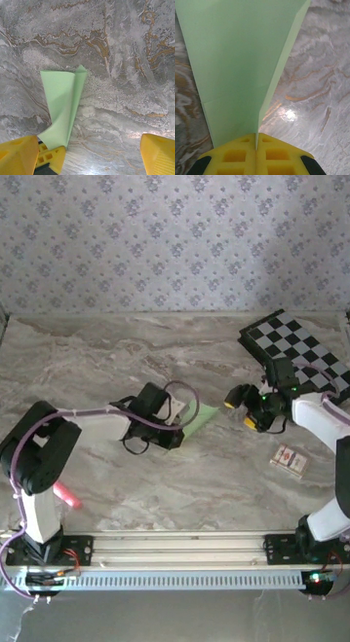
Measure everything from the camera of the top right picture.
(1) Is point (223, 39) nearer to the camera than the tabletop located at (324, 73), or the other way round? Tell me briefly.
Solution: Looking at the tabletop located at (324, 73) and point (223, 39), the camera sits closer to point (223, 39).
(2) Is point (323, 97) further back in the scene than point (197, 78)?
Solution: Yes
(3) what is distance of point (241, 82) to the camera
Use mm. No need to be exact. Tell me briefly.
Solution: Measured from the camera, point (241, 82) is 94 millimeters away.
